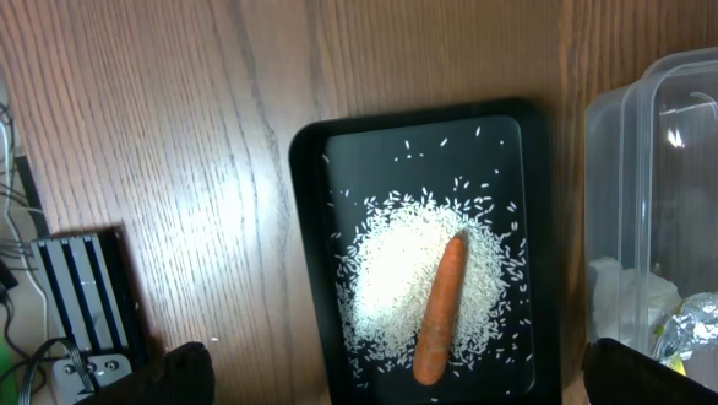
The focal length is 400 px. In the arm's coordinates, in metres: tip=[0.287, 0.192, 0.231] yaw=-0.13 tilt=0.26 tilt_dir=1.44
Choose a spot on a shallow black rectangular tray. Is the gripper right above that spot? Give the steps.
Shallow black rectangular tray: at (499, 403)
Where the gripper would land: (393, 206)
Gap right in the picture ≈ 0.098 m
Gap up in the picture ≈ -0.182 m
Picture right, in the arm's axes = (cos(yaw), sin(yaw)) = (cos(-0.13), sin(-0.13)) = (0.992, -0.130)
Picture up, in the arm's axes = (-sin(yaw), cos(yaw)) = (0.130, 0.992)
Move = gap right × picture right + gap up × picture up = 0.098 × (0.992, -0.130) + (-0.182) × (0.130, 0.992) = (0.074, -0.193) m
Target = tip + move = (0.287, 0.192) + (0.074, -0.193) = (0.361, -0.001) m
Length of the move = √(0.074² + (-0.193)²) = 0.207 m
Lined up (within 0.02 m)? 0.207 ≥ 0.02, so no
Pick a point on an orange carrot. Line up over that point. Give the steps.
Orange carrot: at (431, 355)
Where the gripper would land: (393, 206)
Gap right in the picture ≈ 0.032 m
Gap up in the picture ≈ -0.123 m
Picture right, in the arm's axes = (cos(yaw), sin(yaw)) = (cos(-0.13), sin(-0.13)) = (0.992, -0.130)
Picture up, in the arm's axes = (-sin(yaw), cos(yaw)) = (0.130, 0.992)
Move = gap right × picture right + gap up × picture up = 0.032 × (0.992, -0.130) + (-0.123) × (0.130, 0.992) = (0.016, -0.126) m
Target = tip + move = (0.287, 0.192) + (0.016, -0.126) = (0.303, 0.066) m
Length of the move = √(0.016² + (-0.126)²) = 0.127 m
Lined up already (within 0.02 m)? 0.127 ≥ 0.02, so no
